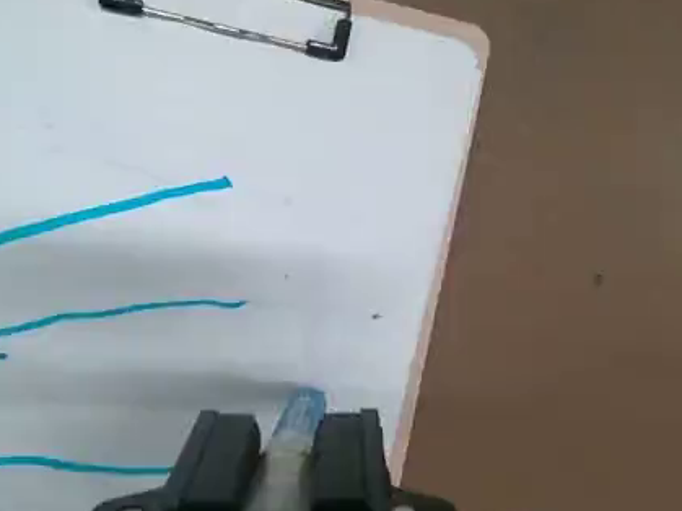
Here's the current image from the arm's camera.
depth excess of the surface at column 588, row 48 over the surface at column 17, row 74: 6 centimetres
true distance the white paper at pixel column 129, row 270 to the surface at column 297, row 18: 12 centimetres
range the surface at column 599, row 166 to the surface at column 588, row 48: 6 centimetres
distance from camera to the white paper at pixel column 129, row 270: 25 centimetres
